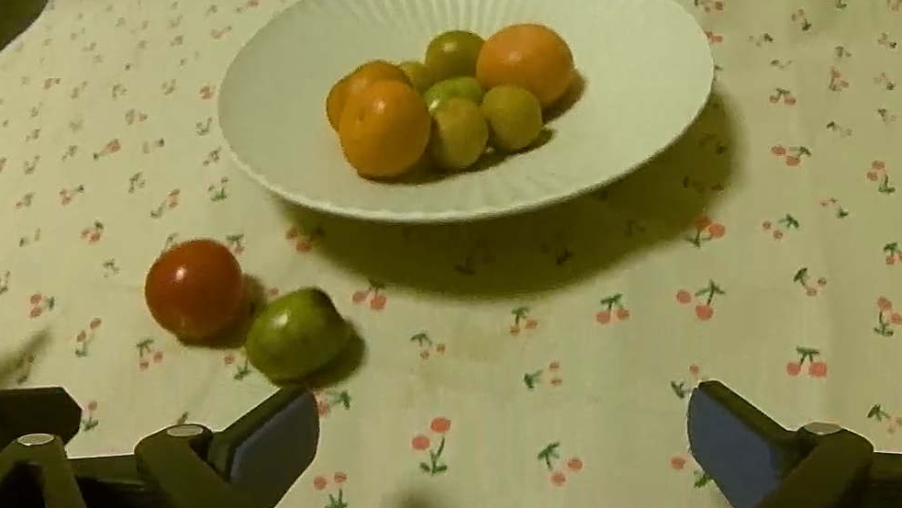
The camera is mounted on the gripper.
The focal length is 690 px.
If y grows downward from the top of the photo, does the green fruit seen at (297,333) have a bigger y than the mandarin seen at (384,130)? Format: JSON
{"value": "yes"}
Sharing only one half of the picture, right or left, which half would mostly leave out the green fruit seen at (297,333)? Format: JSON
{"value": "right"}
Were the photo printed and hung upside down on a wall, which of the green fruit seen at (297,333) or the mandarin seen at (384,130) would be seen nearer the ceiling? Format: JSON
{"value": "the green fruit"}
